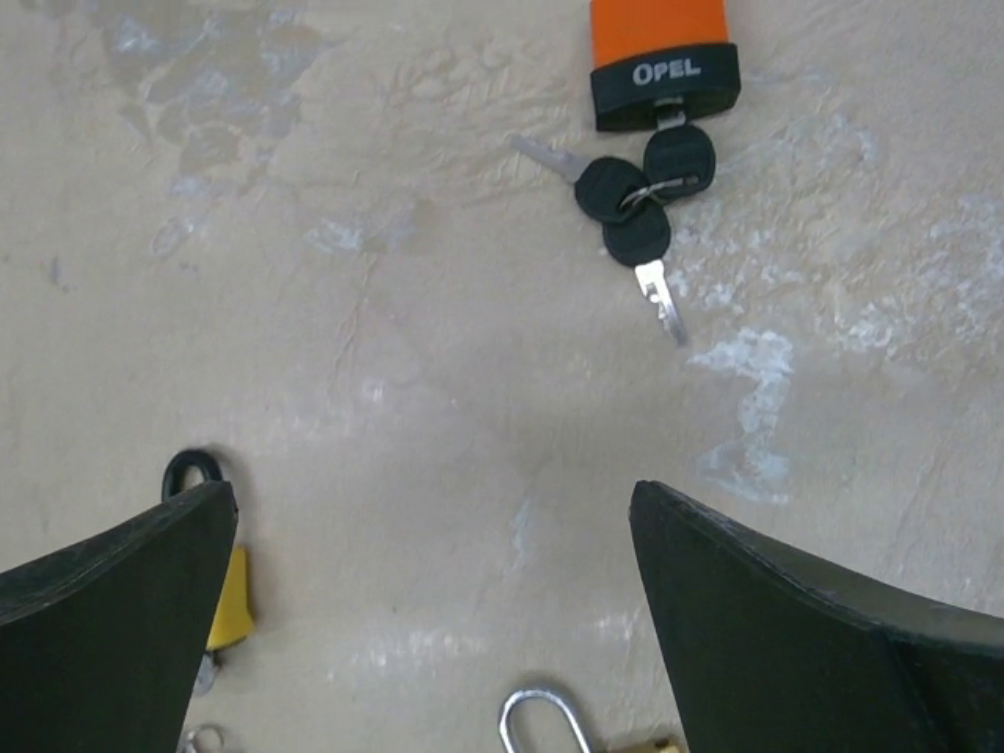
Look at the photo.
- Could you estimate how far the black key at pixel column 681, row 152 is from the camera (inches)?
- 8.7 in
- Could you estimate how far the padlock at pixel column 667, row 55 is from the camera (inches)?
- 8.4 in
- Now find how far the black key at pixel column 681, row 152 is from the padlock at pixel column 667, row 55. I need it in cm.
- 3.0 cm
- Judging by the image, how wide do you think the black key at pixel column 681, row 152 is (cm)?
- 2.2 cm
